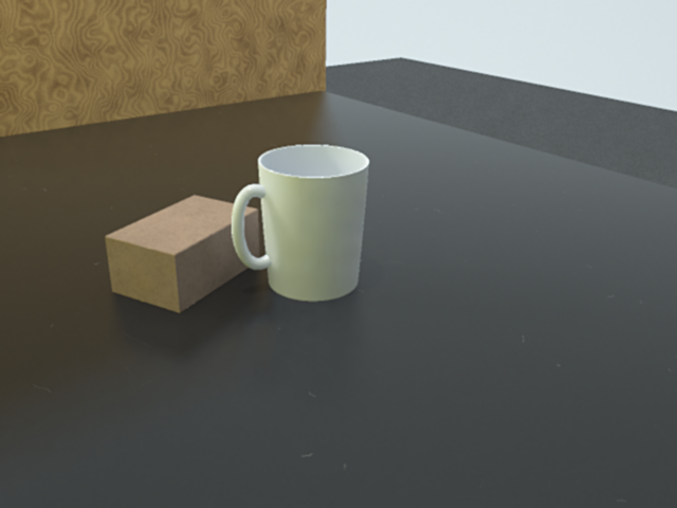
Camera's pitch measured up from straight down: 65 degrees
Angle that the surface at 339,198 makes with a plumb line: 2 degrees
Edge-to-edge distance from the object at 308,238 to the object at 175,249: 1.9 cm
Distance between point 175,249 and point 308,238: 10.7 cm
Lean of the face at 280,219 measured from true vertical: 3 degrees
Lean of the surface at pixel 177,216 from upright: 90 degrees
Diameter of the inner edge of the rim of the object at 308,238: 9.0 cm
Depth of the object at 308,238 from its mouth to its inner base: 10.5 cm
